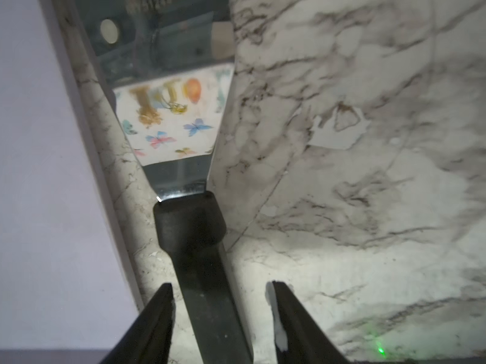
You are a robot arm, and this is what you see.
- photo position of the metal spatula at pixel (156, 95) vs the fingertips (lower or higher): higher
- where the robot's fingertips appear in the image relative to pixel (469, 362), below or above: above
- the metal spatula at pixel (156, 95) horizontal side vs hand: left
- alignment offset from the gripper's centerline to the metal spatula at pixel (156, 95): left 2.2 cm and up 8.1 cm
